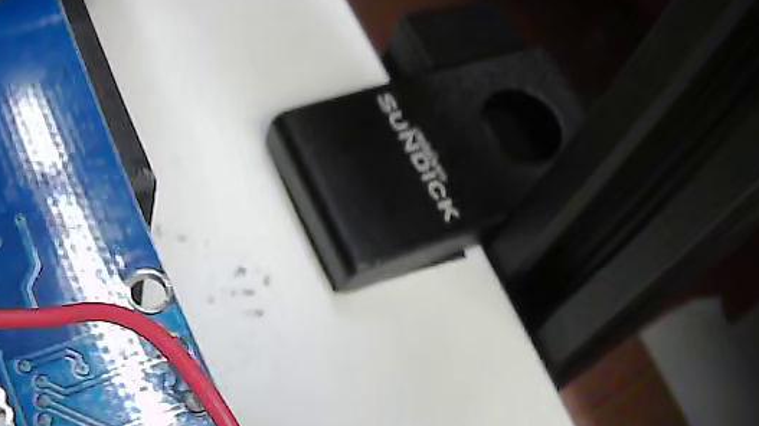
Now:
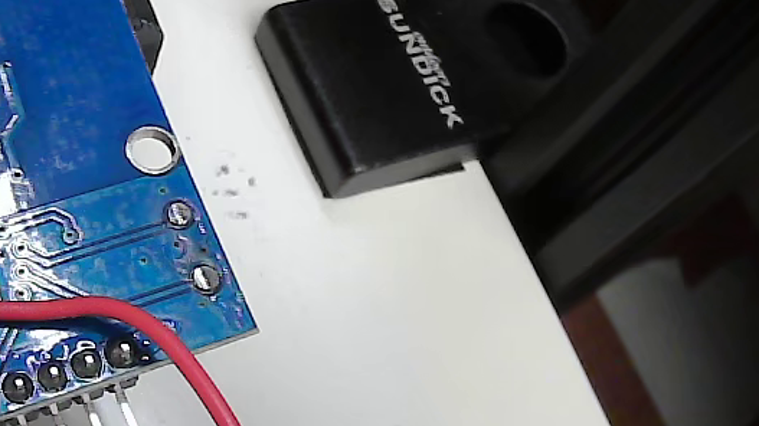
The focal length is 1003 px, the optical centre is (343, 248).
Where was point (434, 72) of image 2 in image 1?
[431, 168]
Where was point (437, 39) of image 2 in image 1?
[435, 133]
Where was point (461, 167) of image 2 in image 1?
[463, 254]
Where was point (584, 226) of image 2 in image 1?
[574, 306]
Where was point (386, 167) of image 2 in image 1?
[387, 264]
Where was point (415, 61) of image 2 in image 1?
[414, 158]
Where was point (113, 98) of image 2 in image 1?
[113, 245]
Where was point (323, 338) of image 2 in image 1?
[334, 422]
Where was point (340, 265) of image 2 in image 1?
[349, 353]
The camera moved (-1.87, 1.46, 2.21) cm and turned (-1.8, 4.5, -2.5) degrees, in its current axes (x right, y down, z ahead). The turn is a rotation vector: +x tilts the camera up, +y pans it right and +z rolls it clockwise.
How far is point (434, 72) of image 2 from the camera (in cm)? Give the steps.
Same point in image 1: (431, 168)
Lens distortion: small
Corrected for the turn = (431, 168) rotated by (1.8, -4.5, 2.5) degrees = (356, 139)
Shift in x = 356 − 434 = -78 px
Pixels from centre = 356 − 343 = 13 px
Depth = (focal length × move right − pixels from centre × move ahead) ÷ shift = (1003 × (-1.87) − 13 × 2.21) ÷ (-78) = (-1875.61 − 28.73) ÷ (-78) = -1904.34 ÷ (-78) = 24.4 cm
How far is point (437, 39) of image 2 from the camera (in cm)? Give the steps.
Same point in image 1: (435, 133)
Lens distortion: small
Corrected for the turn = (435, 133) rotated by (1.8, -4.5, 2.5) degrees = (362, 104)
Shift in x = 362 − 437 = -75 px
Pixels from centre = 362 − 343 = 19 px
Depth = (focal length × move right − pixels from centre × move ahead) ÷ shift = (1003 × (-1.87) − 19 × 2.21) ÷ (-75) = (-1875.61 − 41.99) ÷ (-75) = -1917.6 ÷ (-75) = 25.6 cm
